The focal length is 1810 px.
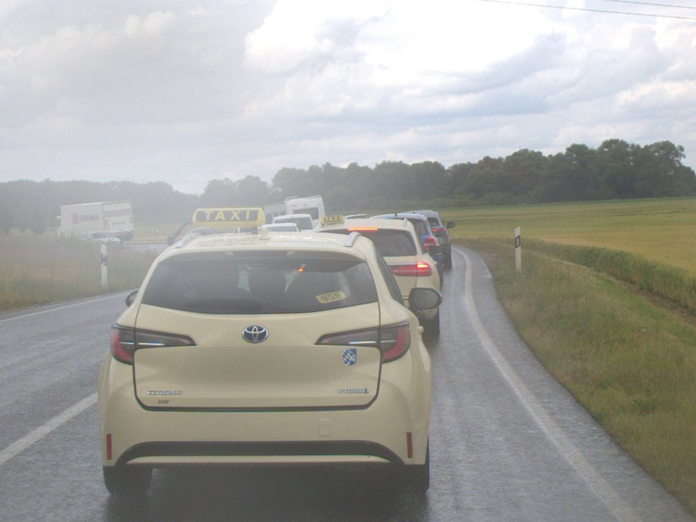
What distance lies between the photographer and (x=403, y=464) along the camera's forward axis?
8786 millimetres

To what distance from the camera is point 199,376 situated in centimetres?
876

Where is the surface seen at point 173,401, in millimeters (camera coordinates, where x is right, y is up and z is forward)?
(-846, -680, 8771)

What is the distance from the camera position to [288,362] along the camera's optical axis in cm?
871

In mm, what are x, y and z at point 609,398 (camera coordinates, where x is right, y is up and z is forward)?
(2196, -1151, 15229)

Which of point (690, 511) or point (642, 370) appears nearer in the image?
point (690, 511)

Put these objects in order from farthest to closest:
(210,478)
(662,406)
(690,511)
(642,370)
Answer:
(642,370)
(662,406)
(690,511)
(210,478)

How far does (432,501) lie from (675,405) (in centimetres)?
577

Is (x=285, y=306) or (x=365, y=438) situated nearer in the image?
(x=365, y=438)

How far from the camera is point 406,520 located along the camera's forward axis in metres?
8.97

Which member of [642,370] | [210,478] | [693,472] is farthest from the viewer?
[642,370]

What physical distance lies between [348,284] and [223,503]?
1.29 metres

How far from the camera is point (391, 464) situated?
881 centimetres

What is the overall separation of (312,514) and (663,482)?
250 centimetres

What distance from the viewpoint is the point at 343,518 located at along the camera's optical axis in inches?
359

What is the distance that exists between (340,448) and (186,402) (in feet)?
2.57

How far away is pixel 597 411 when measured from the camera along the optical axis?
47.2ft

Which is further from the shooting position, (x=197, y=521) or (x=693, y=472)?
(x=693, y=472)

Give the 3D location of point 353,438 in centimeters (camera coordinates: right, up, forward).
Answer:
(3, -85, 870)

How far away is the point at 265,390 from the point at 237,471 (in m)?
0.41

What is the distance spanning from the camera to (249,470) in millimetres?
8759

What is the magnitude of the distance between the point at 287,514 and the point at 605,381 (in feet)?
25.6

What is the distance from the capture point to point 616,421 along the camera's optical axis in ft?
43.8
